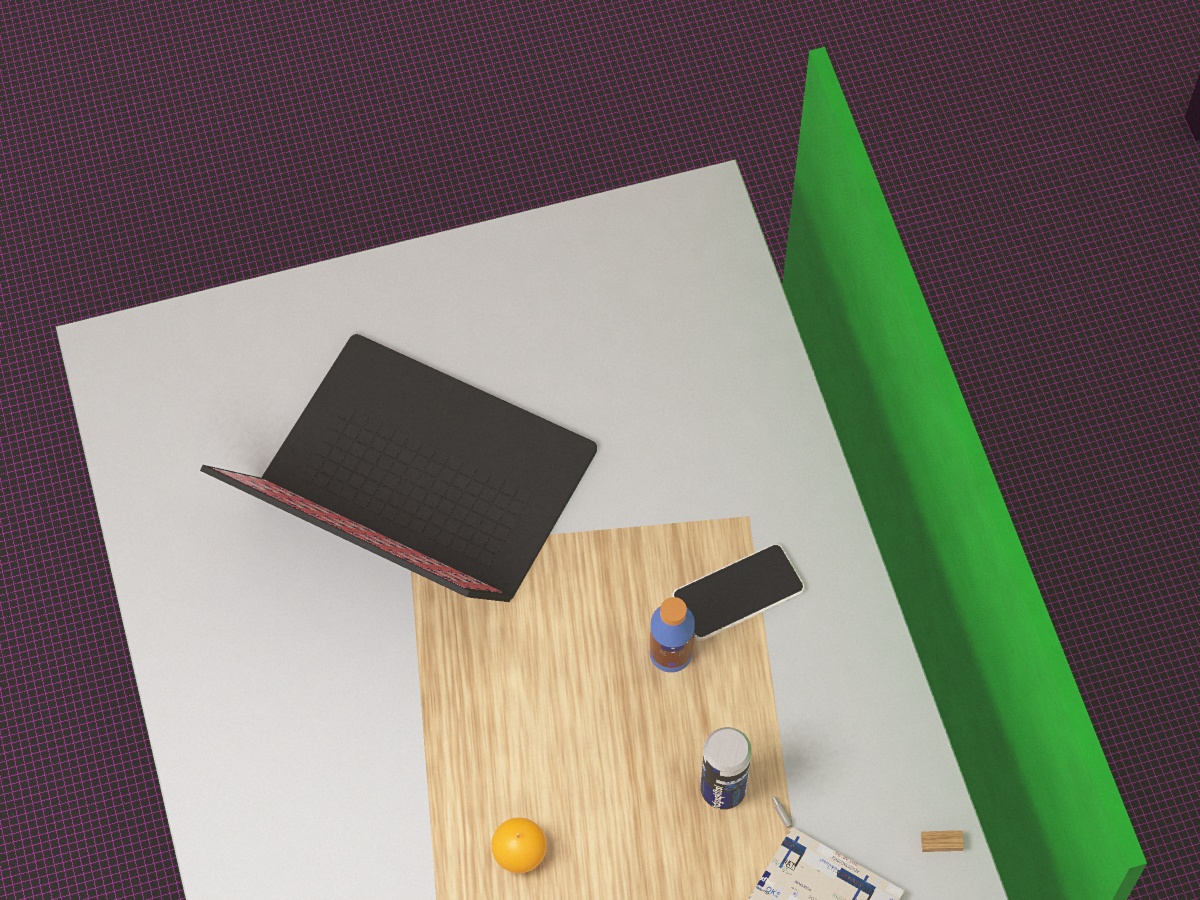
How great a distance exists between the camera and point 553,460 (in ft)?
10.937

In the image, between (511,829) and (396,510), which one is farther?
(396,510)

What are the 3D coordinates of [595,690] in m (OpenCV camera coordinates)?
(-0.005, 0.283, 3.210)

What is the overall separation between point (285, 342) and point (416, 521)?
308 millimetres

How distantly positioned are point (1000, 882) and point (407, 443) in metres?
0.886

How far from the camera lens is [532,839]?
3070 mm

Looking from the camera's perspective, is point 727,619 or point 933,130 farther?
point 933,130

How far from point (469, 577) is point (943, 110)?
1546 millimetres

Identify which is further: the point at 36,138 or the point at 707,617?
the point at 36,138

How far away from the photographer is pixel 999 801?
11.183ft

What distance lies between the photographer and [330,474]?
332.4cm

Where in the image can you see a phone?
(740, 591)

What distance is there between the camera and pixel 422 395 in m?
3.374

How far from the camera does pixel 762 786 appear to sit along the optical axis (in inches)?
124.25

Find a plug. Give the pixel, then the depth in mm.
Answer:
(782, 813), 3131 mm

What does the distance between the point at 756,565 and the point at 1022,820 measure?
1.487 feet

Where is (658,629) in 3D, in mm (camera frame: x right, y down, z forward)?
(67, 206, 3138)

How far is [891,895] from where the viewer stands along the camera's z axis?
308.4 centimetres

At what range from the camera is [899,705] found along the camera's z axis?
320.1cm
